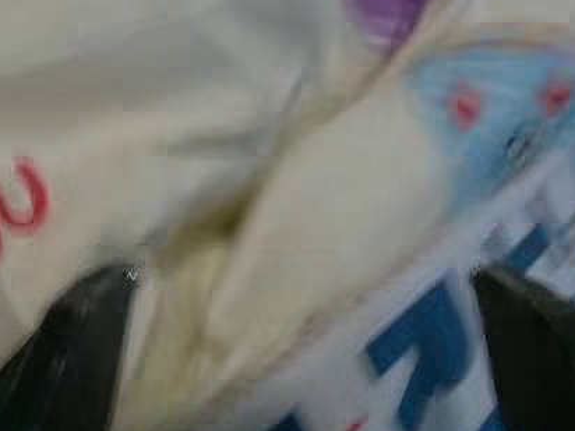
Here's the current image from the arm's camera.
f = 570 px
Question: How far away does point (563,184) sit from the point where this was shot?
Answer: About 18.1 centimeters.

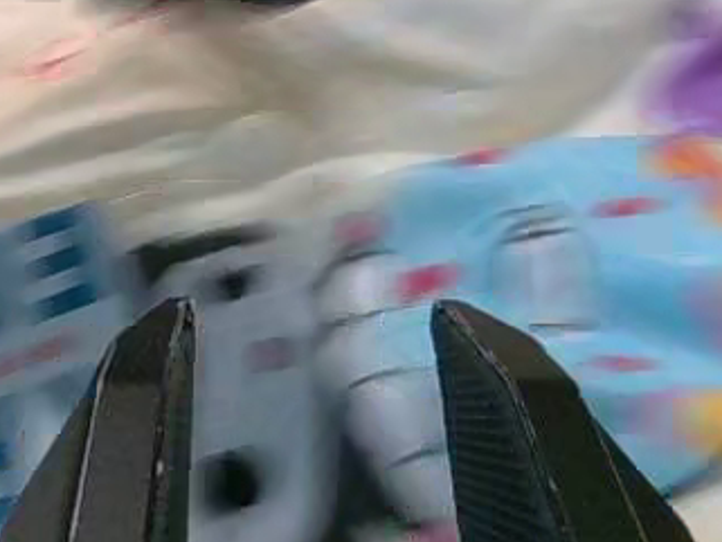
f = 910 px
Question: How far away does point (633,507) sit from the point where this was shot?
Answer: About 8.2 centimeters.

